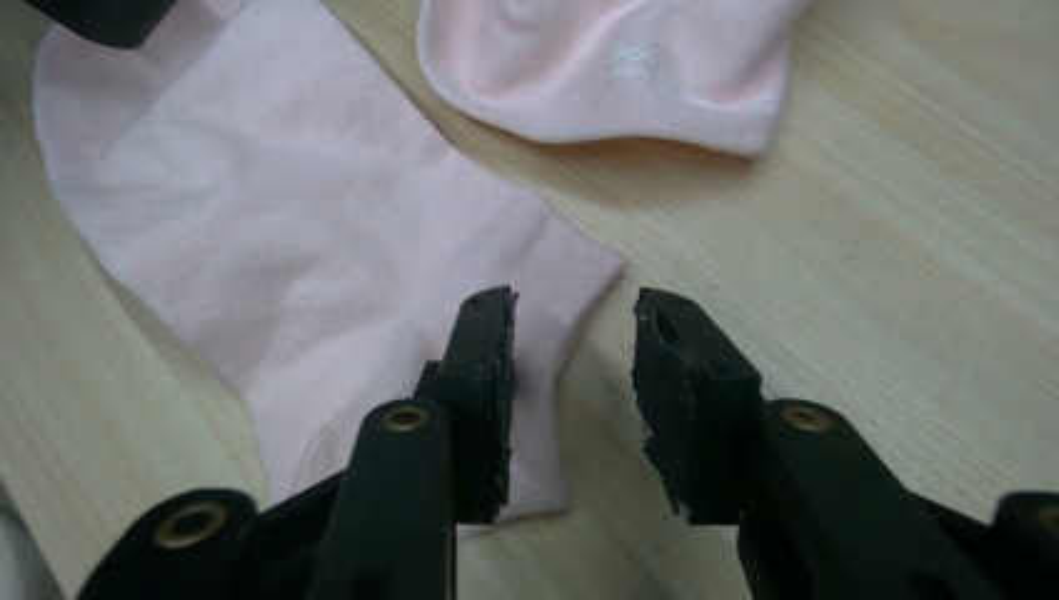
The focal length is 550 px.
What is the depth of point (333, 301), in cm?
12.8
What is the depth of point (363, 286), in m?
0.129
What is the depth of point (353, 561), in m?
0.048
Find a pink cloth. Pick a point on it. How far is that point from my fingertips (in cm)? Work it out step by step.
Where the fingertips would meet: at (571, 331), depth ≈ 11.2 cm
Pink cloth: at (568, 68), depth ≈ 14.0 cm
Ahead = object depth - fingertip depth = 14.0 - 11.2 = 2.8 cm
Right of the fingertips ≈ 0.1 cm
Down from the fingertips ≈ -6.6 cm
Distance = sqrt(ahead^2 + right^2 + down^2) = sqrt(2.8^2 + 0.1^2 + (-6.6)^2) = 7.2 cm
